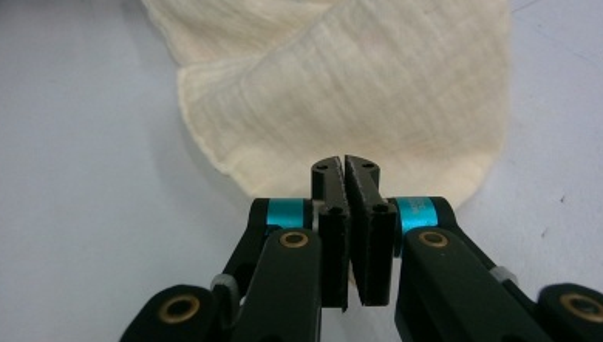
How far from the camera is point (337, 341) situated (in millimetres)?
114

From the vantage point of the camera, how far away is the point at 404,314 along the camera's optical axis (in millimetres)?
72

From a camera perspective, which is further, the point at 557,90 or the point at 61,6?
the point at 61,6

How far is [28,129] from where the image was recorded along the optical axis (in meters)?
0.184

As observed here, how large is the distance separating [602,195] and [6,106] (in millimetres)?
303

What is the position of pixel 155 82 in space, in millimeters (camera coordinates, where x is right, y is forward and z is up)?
(-84, 193, 50)

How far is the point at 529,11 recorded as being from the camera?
196mm

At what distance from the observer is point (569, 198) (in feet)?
0.437

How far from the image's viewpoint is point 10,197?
16.2 cm

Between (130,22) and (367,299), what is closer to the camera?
(367,299)

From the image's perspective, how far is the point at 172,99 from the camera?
0.185m

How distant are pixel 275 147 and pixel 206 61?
0.083 meters

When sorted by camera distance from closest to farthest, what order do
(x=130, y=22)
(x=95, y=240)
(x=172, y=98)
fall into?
1. (x=95, y=240)
2. (x=172, y=98)
3. (x=130, y=22)

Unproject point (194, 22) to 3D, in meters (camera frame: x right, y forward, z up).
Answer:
(-0.065, 0.205, 0.090)

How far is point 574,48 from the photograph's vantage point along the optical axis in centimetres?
17.7

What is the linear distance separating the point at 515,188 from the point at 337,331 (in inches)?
3.68

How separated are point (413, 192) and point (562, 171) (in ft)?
0.223

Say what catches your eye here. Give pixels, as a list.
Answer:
- cloth (351,81)
